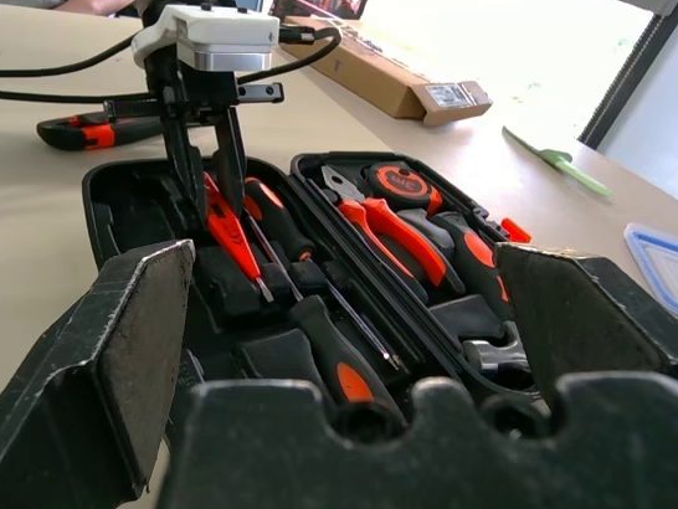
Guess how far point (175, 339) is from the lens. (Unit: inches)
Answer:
Around 3.4 inches.
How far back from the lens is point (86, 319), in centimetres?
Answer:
6.3 centimetres.
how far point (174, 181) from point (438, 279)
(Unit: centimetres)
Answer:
18.1 centimetres
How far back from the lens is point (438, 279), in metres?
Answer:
Somewhere near 0.324 metres.
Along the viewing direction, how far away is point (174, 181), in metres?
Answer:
Estimated at 0.301 metres.
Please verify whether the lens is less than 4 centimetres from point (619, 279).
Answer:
No.
